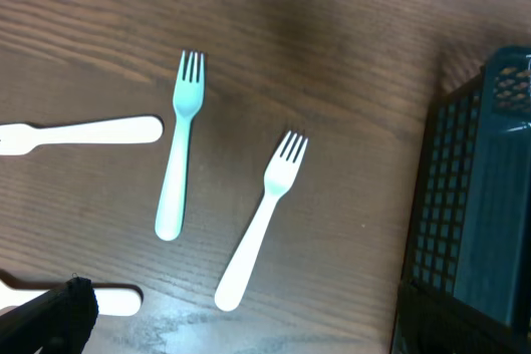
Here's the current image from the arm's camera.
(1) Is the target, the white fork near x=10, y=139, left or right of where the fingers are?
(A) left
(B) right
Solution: A
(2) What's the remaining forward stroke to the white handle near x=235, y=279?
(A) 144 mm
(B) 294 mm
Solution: A
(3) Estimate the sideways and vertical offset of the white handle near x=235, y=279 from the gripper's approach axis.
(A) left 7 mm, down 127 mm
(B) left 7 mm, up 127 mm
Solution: A
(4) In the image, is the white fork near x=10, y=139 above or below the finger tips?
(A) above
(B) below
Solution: A
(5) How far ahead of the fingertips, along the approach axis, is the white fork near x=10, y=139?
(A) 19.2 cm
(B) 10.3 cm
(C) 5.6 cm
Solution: A
